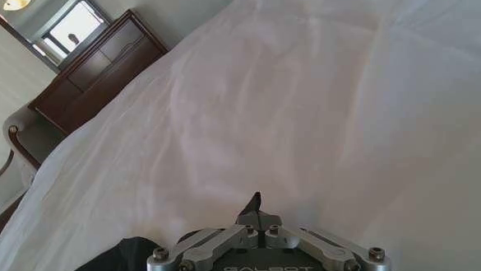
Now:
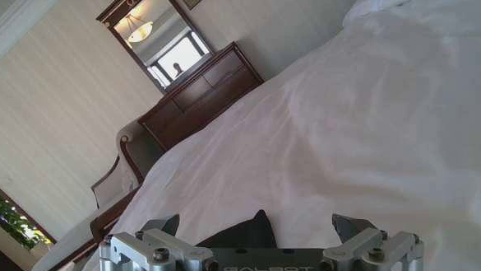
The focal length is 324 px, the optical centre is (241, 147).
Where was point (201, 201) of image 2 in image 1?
[73, 220]
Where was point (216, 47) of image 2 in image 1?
[112, 15]
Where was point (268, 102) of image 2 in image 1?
[156, 86]
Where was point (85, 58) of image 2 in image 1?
out of view
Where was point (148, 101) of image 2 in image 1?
[38, 83]
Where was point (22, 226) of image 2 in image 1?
out of view
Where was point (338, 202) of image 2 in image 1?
[196, 229]
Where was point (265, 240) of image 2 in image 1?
out of view
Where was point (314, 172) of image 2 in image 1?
[179, 186]
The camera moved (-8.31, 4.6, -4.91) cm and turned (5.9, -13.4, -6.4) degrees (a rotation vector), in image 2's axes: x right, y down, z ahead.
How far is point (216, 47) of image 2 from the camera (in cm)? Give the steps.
In image 1: (112, 15)
Lens distortion: small
Without the rotation = (112, 15) rotated by (-5.9, 13.4, 6.4) degrees = (209, 50)
Shift in x = 209 - 216 = -7 px, too small to triangulate
Depth by eye ≈ 323.4 cm
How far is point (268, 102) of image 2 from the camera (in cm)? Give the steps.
In image 1: (156, 86)
Lens distortion: small
Without the rotation = (156, 86) rotated by (-5.9, 13.4, 6.4) degrees = (239, 117)
Shift in x = 239 - 268 = -29 px
Pixels from centre = 239 - 241 = -2 px
Depth = (focal length × move right - pixels from centre × move ahead) / shift = (324 × (-8.31) - (-2) × (-4.91)) / (-29) = (-2692.44 - 9.82) / (-29) = -2702.26 / (-29) = 93.2 cm
